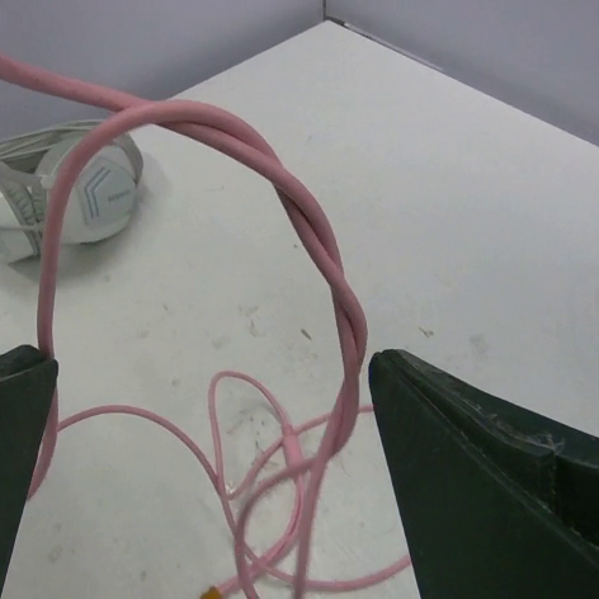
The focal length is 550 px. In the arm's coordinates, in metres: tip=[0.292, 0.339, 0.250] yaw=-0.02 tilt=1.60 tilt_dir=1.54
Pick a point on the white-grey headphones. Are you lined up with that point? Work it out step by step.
White-grey headphones: at (9, 173)
Where the gripper would land, going straight down: (276, 588)
Error right in the picture ≈ -0.199 m
Error up in the picture ≈ 0.306 m
Picture right, in the arm's axes = (cos(yaw), sin(yaw)) = (cos(-0.02), sin(-0.02)) = (1.000, -0.020)
Picture up, in the arm's axes = (-sin(yaw), cos(yaw)) = (0.020, 1.000)
Move = error right × picture right + error up × picture up = -0.199 × (1.000, -0.020) + 0.306 × (0.020, 1.000) = (-0.193, 0.310) m
Target = tip + move = (0.292, 0.339) + (-0.193, 0.310) = (0.099, 0.649) m
Length of the move = √((-0.193)² + 0.310²) = 0.365 m
Lined up (within 0.02 m)? 0.365 ≥ 0.02, so no
